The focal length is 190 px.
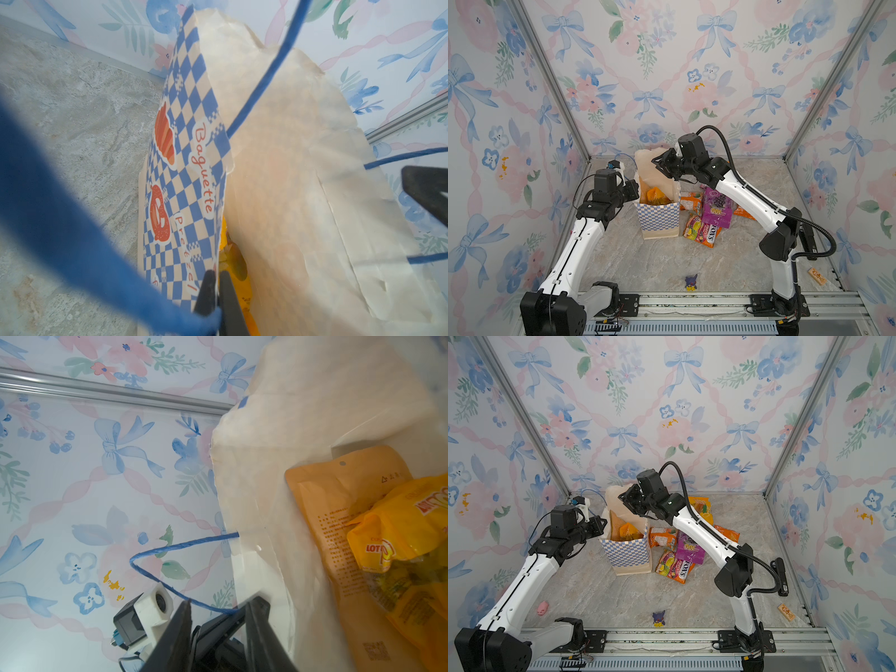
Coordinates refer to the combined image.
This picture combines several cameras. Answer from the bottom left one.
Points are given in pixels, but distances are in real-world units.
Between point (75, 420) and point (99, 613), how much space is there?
44.8 cm

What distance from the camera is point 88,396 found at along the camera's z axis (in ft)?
1.530

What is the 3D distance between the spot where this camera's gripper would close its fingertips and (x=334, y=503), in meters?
0.182

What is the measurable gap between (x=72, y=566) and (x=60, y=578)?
30mm

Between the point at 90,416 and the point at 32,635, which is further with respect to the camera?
the point at 90,416

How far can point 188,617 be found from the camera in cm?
7.8

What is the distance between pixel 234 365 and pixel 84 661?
0.743 m

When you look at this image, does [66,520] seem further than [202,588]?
No

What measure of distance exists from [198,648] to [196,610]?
53.6cm

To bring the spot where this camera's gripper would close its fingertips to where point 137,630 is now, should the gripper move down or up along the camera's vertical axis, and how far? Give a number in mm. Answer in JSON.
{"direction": "down", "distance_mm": 60}

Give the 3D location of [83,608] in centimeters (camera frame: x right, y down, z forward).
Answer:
(-32.3, 22.5, 42.0)

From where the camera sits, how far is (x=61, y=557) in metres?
0.412

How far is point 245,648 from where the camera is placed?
0.656 feet

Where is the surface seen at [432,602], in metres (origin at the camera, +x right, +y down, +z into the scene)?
(0.185, 0.082, 0.174)

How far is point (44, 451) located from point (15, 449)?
0.051 meters

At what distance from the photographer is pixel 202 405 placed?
597 millimetres

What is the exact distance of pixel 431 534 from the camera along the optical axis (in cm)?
16.5

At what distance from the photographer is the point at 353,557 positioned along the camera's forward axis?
0.215m

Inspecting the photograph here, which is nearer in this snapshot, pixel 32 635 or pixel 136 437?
pixel 32 635

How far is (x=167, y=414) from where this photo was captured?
1.870ft

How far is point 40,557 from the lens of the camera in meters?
0.395

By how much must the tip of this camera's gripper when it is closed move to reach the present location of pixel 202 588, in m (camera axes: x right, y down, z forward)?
(-0.062, 0.184, 0.461)

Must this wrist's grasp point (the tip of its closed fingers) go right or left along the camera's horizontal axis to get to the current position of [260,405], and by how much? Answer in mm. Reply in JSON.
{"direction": "right", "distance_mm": 36}

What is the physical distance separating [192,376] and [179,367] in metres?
0.047

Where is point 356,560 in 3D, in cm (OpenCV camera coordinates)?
(14.4, 5.8, 21.0)
